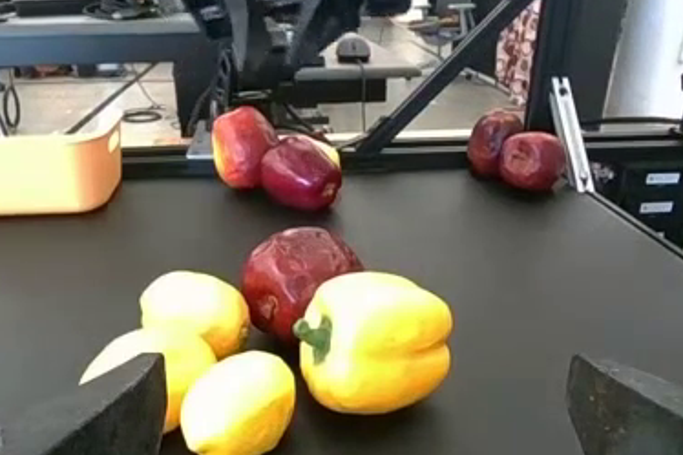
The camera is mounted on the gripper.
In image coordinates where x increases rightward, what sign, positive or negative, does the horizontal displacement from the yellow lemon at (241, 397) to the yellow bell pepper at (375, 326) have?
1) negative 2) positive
2) positive
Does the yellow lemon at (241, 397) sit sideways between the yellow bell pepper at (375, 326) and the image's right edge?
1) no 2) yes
1) no
